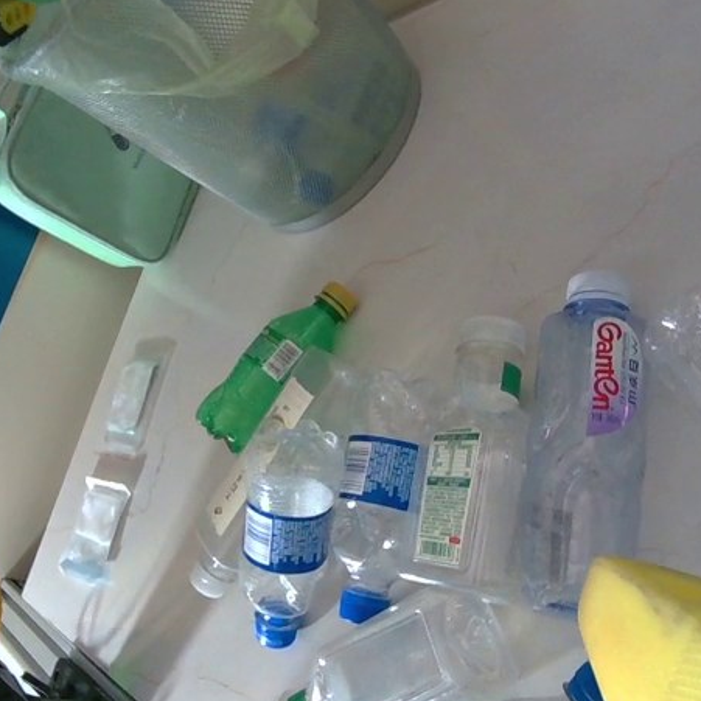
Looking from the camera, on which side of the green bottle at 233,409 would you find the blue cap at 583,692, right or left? right
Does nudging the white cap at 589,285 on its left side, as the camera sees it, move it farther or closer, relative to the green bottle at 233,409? farther
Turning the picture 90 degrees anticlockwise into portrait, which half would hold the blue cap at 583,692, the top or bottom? top
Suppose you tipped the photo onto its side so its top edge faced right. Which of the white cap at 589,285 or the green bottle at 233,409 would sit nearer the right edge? the white cap
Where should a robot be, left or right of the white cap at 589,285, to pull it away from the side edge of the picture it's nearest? left
